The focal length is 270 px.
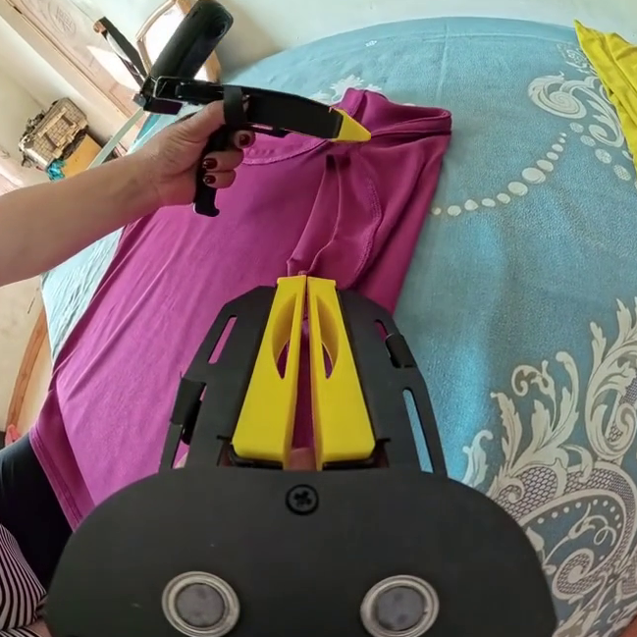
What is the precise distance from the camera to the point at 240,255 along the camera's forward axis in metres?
0.254

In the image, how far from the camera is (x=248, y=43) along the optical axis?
50.6cm

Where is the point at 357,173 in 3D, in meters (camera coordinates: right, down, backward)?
(0.036, -0.125, -0.215)

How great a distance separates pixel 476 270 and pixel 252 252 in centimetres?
19.0

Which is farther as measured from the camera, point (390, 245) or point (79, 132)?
point (79, 132)

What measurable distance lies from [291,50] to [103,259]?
0.664 meters

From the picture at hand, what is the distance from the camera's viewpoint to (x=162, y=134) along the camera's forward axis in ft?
0.556

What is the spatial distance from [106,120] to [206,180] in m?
2.303

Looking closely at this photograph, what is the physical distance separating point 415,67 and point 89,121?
250.6 centimetres

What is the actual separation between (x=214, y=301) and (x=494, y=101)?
1.145ft

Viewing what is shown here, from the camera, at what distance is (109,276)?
39.1 cm

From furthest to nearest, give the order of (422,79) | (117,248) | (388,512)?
(117,248) → (422,79) → (388,512)

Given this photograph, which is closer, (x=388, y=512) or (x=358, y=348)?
(x=388, y=512)

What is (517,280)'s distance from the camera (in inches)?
5.57

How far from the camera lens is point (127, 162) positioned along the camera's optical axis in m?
0.173

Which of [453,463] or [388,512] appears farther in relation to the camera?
[453,463]

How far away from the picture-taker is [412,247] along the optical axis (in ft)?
0.583

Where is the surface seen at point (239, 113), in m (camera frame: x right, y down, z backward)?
(-0.057, -0.150, -0.160)

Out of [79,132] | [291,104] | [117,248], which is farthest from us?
[79,132]

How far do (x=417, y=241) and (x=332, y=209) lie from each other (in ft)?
0.253

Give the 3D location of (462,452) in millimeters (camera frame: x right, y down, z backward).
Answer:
(76, 72, -125)

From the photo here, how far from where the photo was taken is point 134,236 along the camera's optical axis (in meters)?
0.397

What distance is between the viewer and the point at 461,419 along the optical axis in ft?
0.433
